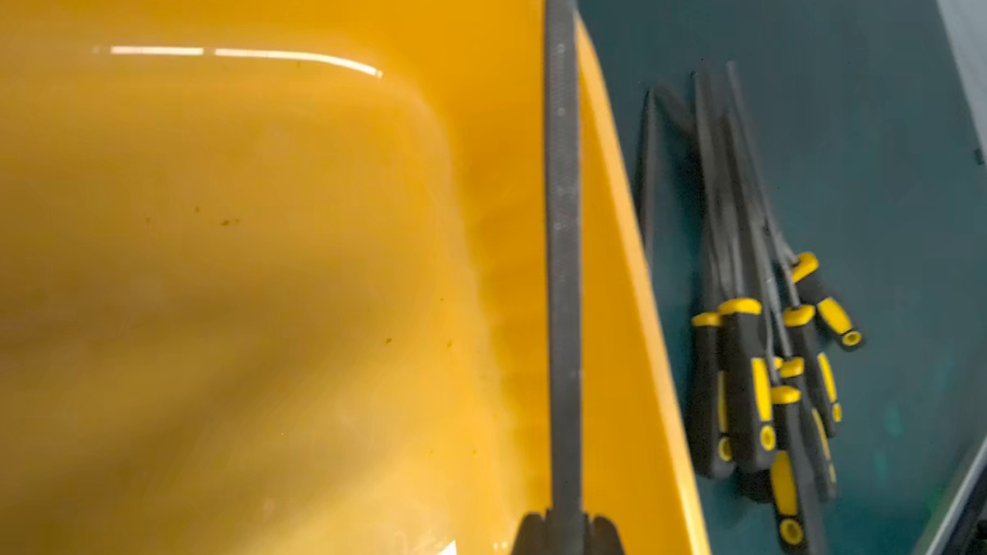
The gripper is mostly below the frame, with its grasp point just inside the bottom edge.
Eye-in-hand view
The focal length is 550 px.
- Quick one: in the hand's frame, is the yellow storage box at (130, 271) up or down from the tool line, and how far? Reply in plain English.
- Move 0.026 m up.
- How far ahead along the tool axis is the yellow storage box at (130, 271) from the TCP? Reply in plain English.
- I'd say 0.045 m.
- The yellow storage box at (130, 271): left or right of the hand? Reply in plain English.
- Should be left.
